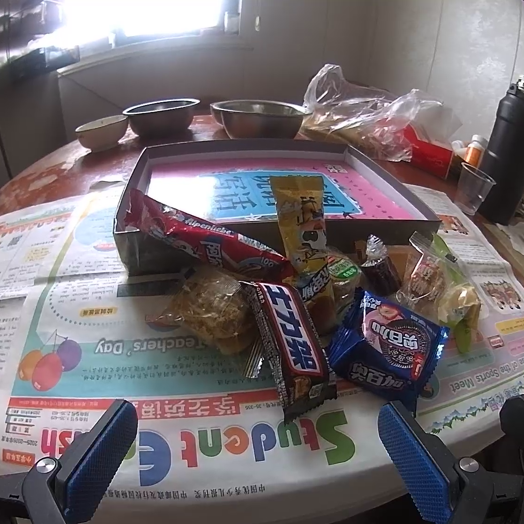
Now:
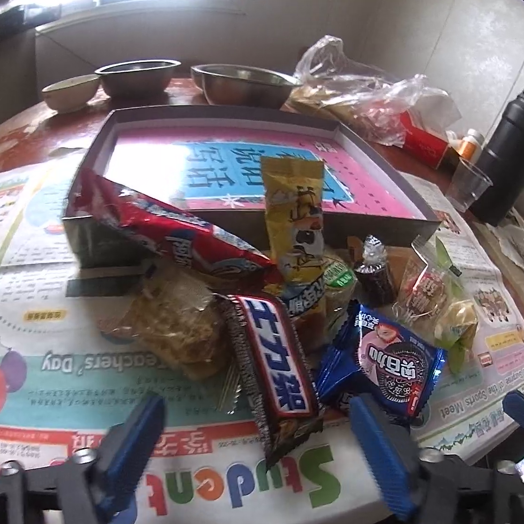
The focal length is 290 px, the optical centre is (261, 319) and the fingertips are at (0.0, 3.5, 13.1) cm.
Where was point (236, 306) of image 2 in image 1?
[256, 289]
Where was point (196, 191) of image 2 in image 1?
[223, 213]
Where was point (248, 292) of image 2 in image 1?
[267, 281]
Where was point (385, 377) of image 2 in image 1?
[389, 346]
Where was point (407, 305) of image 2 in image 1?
[408, 291]
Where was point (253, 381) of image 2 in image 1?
[272, 346]
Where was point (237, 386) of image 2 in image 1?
[261, 355]
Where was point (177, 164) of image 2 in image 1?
[206, 192]
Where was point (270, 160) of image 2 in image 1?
[278, 179]
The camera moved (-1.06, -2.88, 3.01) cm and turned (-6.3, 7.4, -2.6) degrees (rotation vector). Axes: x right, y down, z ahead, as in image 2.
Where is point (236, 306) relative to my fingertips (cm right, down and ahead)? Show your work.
Same point in image 1: (256, 289)
Lens distortion: small
Without the rotation = (256, 289) rotated by (6.3, -7.4, 2.6) degrees = (220, 255)
Parallax in y = 255 − 306 = -51 px
Pixels from centre = 255 − 319 = -64 px
Depth = (focal length × move down − pixels from centre × move ahead) ÷ parallax = (290 × (-2.88) − (-64) × 3.01) ÷ (-51) = (-835.2 − (-192.64)) ÷ (-51) = -642.56 ÷ (-51) = 12.6 cm
Right of the camera = (x − centre x) × depth ÷ focal length = (236 − 261) × 12.6 ÷ 290 = -1.1 cm
Down from the camera = (y − centre y) × depth ÷ focal length = (306 − 319) × 12.6 ÷ 290 = -0.6 cm
Offset = (right, down, depth) − fingertips = (-1.1, -0.6, 12.6) − (0.0, 3.5, 13.1) = (-1.1, -4.1, -0.5) cm
Would closing now pinch that exact spot? no
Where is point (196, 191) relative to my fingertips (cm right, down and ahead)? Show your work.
Same point in image 1: (223, 213)
Lens distortion: too large to triangulate
Depth ≈ 21.1 cm
Right of the camera ≈ -5.1 cm
Down from the camera ≈ -10.2 cm
Offset = (right, down, depth) − fingertips = (-5.1, -10.2, 21.1) − (0.0, 3.5, 13.1) = (-5.1, -13.7, 8.0) cm
Would closing now pinch that exact spot? no
